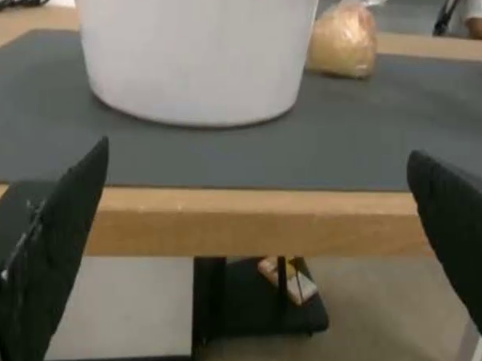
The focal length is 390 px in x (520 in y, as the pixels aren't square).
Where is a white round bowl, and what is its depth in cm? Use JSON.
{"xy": [196, 38], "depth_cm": 26.2}
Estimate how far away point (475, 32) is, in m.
1.882
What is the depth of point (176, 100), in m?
0.283
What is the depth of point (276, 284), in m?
1.318
